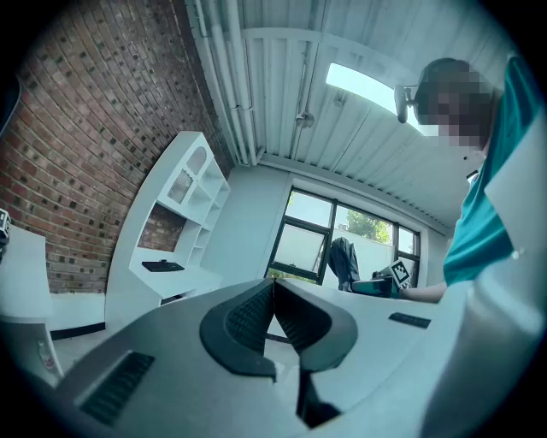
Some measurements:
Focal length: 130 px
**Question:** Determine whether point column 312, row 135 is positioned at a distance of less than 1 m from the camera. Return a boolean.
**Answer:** False

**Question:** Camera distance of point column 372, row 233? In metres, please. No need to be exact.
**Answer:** 2.47 m

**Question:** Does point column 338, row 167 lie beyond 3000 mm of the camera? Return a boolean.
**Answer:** False

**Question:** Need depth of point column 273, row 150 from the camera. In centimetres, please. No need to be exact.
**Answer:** 228 cm

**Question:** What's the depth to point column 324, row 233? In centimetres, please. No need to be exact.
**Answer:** 234 cm

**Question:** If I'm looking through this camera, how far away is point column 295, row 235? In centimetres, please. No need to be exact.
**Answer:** 243 cm

